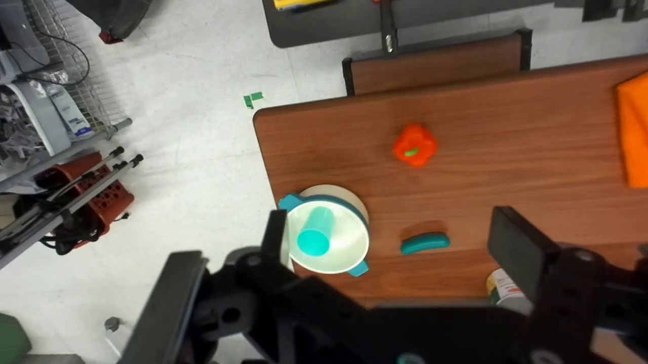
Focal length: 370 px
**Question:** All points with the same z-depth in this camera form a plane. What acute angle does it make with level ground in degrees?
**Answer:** roughly 30°

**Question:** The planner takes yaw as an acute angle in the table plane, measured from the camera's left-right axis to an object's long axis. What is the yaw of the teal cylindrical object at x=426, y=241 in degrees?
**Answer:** roughly 26°

